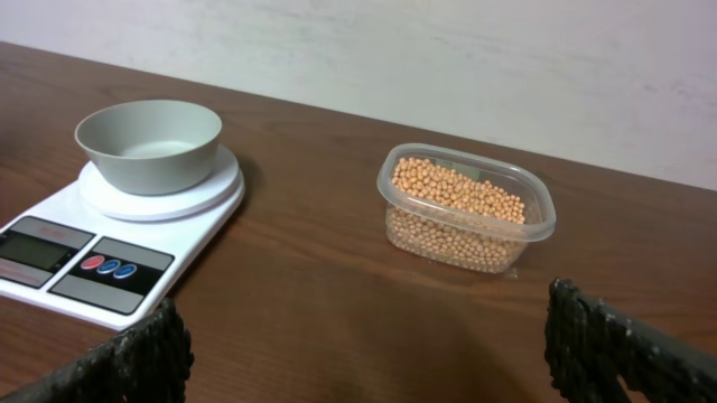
Operator: Does the bowl at (148,140) lie to the right of the gripper in the frame? Answer yes or no.
Robot: No.
Operator: Is the white scale at (101,247) farther right than the robot hand? Answer yes or no.
Robot: No.
Operator: Against the bowl at (148,140), is the white scale at (101,247) down or up in the picture?
Robot: down
Operator: Moving forward 20 cm, would the gripper's fingertips go farther than the bowl at (148,140)? Answer yes or no.
Robot: No.
